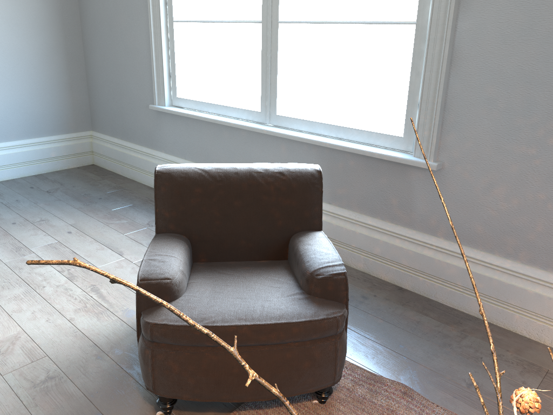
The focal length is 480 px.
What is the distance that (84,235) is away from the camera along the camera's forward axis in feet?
11.2

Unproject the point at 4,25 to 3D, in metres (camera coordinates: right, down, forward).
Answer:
(-2.44, -1.61, 4.30)

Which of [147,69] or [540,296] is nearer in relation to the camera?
[540,296]

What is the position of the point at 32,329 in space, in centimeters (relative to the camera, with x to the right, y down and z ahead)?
(-119, 61, 235)

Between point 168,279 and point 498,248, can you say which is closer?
point 168,279

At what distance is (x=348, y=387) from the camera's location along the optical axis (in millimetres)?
1995

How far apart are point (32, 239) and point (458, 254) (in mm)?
2777

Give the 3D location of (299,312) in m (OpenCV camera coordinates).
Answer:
(0.08, 0.39, 1.73)

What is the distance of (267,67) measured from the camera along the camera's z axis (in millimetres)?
3237

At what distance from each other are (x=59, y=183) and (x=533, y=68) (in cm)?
402

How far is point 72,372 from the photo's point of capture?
2061 mm

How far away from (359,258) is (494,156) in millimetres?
1026

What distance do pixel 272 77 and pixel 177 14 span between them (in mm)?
1272

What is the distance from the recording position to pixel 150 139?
4389mm

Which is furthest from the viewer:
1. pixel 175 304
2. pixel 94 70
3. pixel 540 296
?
pixel 94 70

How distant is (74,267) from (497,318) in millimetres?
2444

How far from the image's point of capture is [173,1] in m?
3.79

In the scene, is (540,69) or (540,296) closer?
(540,69)

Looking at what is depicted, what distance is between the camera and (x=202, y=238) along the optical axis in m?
2.24

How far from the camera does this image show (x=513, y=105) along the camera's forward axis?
221 centimetres

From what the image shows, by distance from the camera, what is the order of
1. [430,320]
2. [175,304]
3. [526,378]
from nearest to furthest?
[175,304]
[526,378]
[430,320]

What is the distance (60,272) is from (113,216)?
92cm

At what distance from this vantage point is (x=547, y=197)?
7.24ft
